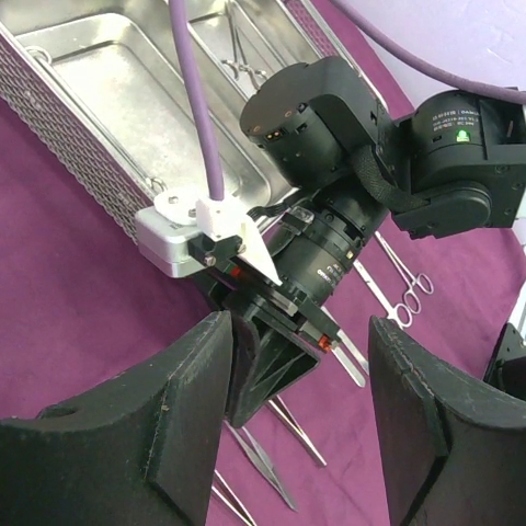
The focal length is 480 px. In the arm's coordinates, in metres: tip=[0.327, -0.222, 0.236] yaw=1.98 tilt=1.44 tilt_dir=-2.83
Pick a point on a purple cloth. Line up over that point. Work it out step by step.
Purple cloth: at (7, 300)
Going straight down, the gripper lands at: (100, 434)
Error right in the image ≈ -0.075 m
Error up in the image ≈ 0.072 m
Image right, in the arm's axes = (cos(yaw), sin(yaw)) = (cos(1.98), sin(1.98)) = (-0.398, 0.917)
Image up, in the arm's axes = (-sin(yaw), cos(yaw)) = (-0.917, -0.398)
Move = error right * image right + error up * image up = -0.075 * (-0.398, 0.917) + 0.072 * (-0.917, -0.398) = (-0.036, -0.097) m
Goal = tip + move = (0.327, -0.222) + (-0.036, -0.097) = (0.291, -0.319) m
Distance to move = sqrt((-0.036)^2 + (-0.097)^2) = 0.103 m
Lined up before the move (within 0.02 m)? 0.103 >= 0.02, so no
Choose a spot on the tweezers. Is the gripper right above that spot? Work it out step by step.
Tweezers: at (255, 454)
Going straight down, the gripper lands at: (100, 434)
Error right in the image ≈ 0.116 m
Error up in the image ≈ 0.000 m
Image right, in the arm's axes = (cos(yaw), sin(yaw)) = (cos(1.98), sin(1.98)) = (-0.398, 0.917)
Image up, in the arm's axes = (-sin(yaw), cos(yaw)) = (-0.917, -0.398)
Move = error right * image right + error up * image up = 0.116 * (-0.398, 0.917) + 0.000 * (-0.917, -0.398) = (-0.046, 0.106) m
Goal = tip + move = (0.327, -0.222) + (-0.046, 0.106) = (0.281, -0.116) m
Distance to move = sqrt((-0.046)^2 + 0.106^2) = 0.116 m
Lined up (within 0.02 m)? 0.116 >= 0.02, so no
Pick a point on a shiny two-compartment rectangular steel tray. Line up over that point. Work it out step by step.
Shiny two-compartment rectangular steel tray: at (75, 57)
Going straight down, the gripper lands at: (100, 434)
Error right in the image ≈ -0.089 m
Error up in the image ≈ 0.287 m
Image right, in the arm's axes = (cos(yaw), sin(yaw)) = (cos(1.98), sin(1.98)) = (-0.398, 0.917)
Image up, in the arm's axes = (-sin(yaw), cos(yaw)) = (-0.917, -0.398)
Move = error right * image right + error up * image up = -0.089 * (-0.398, 0.917) + 0.287 * (-0.917, -0.398) = (-0.228, -0.196) m
Goal = tip + move = (0.327, -0.222) + (-0.228, -0.196) = (0.099, -0.418) m
Distance to move = sqrt((-0.228)^2 + (-0.196)^2) = 0.301 m
Lined up before the move (within 0.02 m)? 0.301 >= 0.02, so no
